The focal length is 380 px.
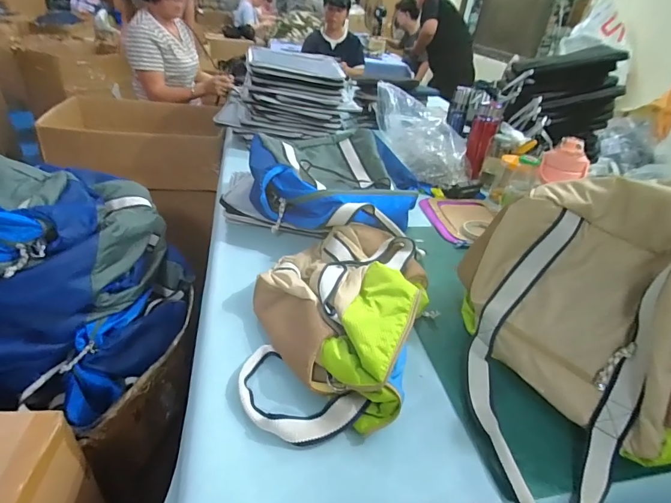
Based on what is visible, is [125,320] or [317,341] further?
[125,320]

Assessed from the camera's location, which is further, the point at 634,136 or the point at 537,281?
the point at 634,136

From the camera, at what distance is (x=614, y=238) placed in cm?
50.8

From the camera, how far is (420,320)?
2.090ft

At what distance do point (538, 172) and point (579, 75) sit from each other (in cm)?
34.6

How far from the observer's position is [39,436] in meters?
0.465

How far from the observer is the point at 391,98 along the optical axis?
104.1 cm

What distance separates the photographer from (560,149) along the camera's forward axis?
860 mm

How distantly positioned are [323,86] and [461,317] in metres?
0.816

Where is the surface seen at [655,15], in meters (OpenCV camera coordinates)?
(1.494, -1.099, 1.772)

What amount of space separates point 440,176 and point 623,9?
1.742 meters

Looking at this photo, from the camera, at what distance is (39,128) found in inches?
47.21

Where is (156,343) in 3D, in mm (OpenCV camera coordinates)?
(-377, 194, 799)

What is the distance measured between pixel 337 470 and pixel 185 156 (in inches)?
50.32

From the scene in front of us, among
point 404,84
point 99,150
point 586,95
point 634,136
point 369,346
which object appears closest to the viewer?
point 369,346

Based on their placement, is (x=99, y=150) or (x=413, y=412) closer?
(x=413, y=412)

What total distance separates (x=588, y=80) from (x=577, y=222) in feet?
2.418

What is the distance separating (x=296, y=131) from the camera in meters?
1.189

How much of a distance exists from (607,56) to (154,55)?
1.560 m

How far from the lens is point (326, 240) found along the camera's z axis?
74.2 centimetres

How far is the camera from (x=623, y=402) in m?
0.461

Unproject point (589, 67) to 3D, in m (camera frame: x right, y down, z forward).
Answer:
(0.671, -0.487, 1.005)

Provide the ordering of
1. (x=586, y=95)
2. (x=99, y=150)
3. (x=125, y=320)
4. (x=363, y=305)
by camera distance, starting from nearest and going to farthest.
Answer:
(x=363, y=305), (x=125, y=320), (x=586, y=95), (x=99, y=150)
